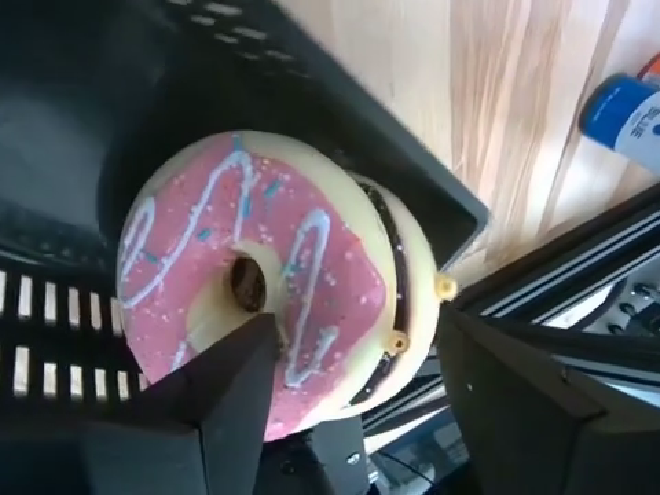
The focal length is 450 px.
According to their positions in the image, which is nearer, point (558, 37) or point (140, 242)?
point (140, 242)

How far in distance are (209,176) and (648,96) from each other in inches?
8.51

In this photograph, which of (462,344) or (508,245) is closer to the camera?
(462,344)

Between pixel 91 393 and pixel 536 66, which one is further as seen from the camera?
pixel 536 66

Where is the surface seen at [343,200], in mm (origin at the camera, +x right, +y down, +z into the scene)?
(3, -11, 104)

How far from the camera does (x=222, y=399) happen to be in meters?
0.06

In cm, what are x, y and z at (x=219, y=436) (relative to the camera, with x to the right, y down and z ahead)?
(-1.6, 2.7, 6.3)

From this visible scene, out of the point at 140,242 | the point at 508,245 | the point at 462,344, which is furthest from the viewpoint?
the point at 508,245

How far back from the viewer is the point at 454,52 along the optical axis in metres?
0.17

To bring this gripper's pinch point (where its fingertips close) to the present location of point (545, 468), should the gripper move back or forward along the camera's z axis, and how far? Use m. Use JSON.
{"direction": "back", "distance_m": 0.044}

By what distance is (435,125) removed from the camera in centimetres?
18.6

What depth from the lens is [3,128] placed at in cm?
10.8

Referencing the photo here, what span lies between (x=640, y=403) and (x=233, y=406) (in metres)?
0.06

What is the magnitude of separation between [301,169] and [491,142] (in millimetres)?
139

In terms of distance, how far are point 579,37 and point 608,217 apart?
0.17m

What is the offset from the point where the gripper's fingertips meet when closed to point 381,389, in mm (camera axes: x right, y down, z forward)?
(6, 18, 8)

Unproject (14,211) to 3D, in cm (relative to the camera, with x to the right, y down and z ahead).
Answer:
(-8.8, -1.0, 12.1)

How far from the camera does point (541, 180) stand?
10.07 inches

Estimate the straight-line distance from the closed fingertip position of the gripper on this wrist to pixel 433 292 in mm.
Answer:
22

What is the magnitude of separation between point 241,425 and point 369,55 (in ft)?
0.41

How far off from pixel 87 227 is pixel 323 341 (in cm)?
8.3

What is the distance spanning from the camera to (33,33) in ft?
0.33

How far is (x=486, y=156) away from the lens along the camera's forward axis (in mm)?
216

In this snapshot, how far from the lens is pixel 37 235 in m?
0.13

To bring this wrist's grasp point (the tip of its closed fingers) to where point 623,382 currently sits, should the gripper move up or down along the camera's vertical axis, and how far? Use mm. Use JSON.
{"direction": "down", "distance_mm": 54}

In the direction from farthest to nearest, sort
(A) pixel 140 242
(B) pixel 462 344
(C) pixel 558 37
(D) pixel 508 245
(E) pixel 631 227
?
(E) pixel 631 227
(D) pixel 508 245
(C) pixel 558 37
(A) pixel 140 242
(B) pixel 462 344

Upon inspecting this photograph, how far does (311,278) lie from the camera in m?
0.10
